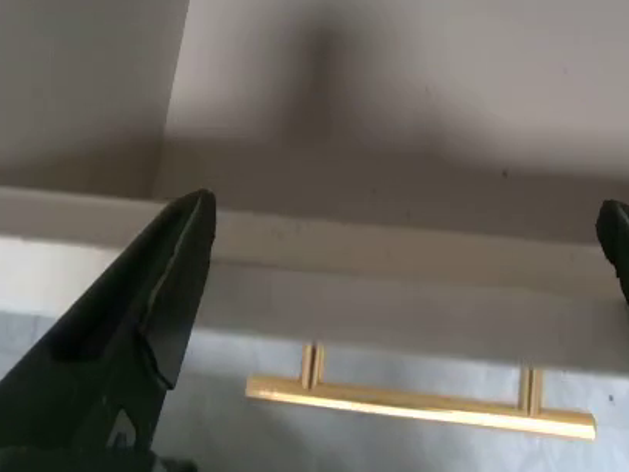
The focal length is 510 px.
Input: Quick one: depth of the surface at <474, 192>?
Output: 28.9 cm.
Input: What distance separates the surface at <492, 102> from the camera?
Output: 29.8 cm.
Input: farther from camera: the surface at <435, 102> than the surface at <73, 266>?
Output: Yes.
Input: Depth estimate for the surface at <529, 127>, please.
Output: 29.3 cm.
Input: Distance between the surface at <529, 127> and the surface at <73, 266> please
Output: 25.4 cm.
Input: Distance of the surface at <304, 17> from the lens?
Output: 32.1 cm.
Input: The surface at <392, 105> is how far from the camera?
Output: 30.6 cm.
